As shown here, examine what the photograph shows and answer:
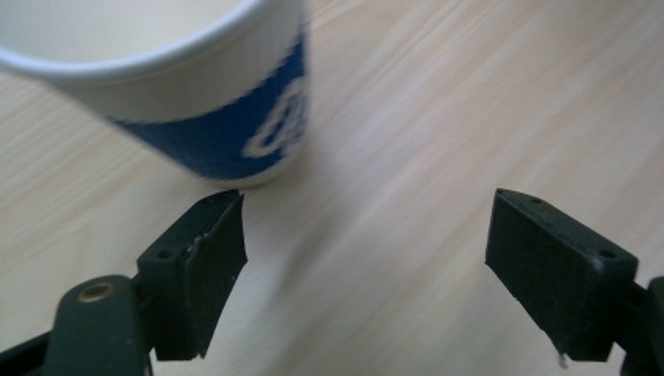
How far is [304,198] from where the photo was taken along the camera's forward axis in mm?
146

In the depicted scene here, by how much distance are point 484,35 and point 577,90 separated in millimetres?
51

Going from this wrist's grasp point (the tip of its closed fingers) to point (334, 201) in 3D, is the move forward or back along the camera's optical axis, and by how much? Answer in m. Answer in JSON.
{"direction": "forward", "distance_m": 0.032}

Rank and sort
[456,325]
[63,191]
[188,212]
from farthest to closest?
[63,191], [456,325], [188,212]

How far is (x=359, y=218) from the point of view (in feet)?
0.467

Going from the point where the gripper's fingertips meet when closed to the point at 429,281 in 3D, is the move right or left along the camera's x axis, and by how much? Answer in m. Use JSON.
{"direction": "right", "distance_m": 0.029}

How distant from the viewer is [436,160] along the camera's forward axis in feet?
0.492

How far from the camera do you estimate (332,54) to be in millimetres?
171

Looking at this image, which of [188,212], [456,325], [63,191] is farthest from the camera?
[63,191]

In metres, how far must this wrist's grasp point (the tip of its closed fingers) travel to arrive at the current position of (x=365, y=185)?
0.035

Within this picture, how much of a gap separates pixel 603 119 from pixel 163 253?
18.5 centimetres

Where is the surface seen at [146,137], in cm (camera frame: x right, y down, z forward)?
(-5.0, -1.4, 9.1)

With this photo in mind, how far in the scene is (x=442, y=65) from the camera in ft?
0.547

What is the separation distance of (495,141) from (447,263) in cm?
6.1

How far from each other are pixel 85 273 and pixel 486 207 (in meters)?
0.168

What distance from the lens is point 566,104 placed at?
15.7 centimetres

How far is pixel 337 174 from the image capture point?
14.9 centimetres

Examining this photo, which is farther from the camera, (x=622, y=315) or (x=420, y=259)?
(x=420, y=259)

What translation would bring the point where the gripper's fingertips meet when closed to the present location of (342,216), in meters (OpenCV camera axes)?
(-0.005, 0.005, 0.029)

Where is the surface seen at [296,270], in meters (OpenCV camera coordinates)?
(-0.014, 0.033, 0.136)

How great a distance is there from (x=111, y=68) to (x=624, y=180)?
185mm

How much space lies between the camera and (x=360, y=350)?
12.6 centimetres

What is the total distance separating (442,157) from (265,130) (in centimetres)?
8.3

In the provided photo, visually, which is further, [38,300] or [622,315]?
[38,300]

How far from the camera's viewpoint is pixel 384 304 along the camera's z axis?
131 mm

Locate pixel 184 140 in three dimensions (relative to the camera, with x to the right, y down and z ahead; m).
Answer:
(-0.040, -0.013, 0.092)

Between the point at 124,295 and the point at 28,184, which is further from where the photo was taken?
the point at 28,184
